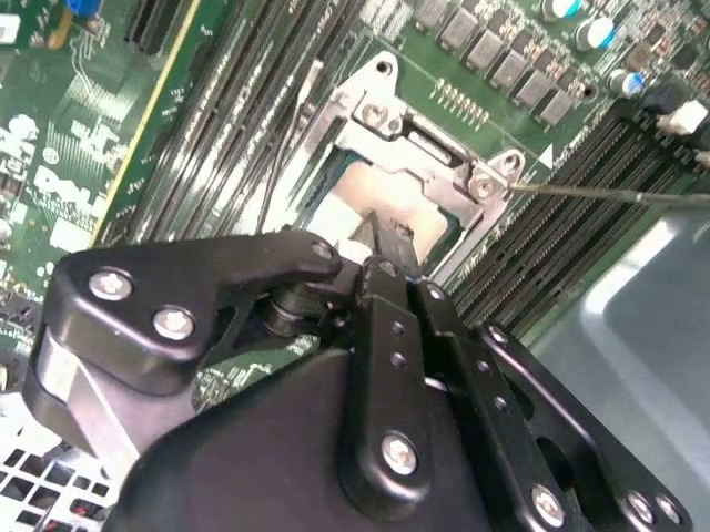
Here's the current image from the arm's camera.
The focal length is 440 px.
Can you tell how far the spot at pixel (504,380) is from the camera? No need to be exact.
9cm or so.
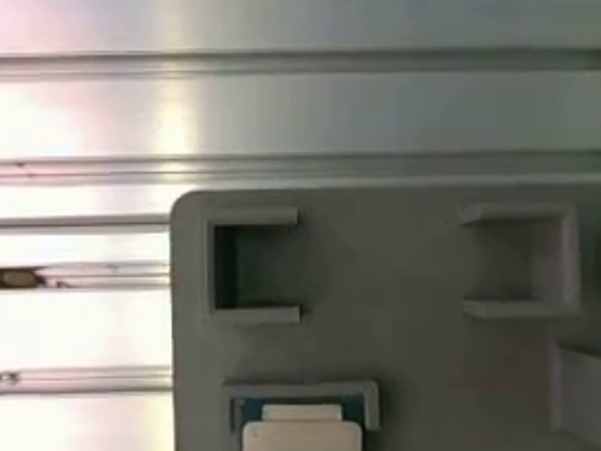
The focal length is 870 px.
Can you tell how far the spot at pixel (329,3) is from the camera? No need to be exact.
33cm or so.
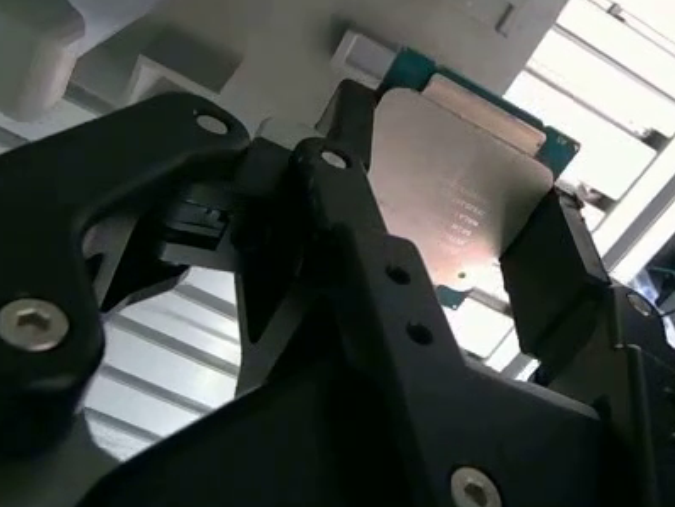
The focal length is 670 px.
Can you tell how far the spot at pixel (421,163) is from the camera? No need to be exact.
14cm or so.
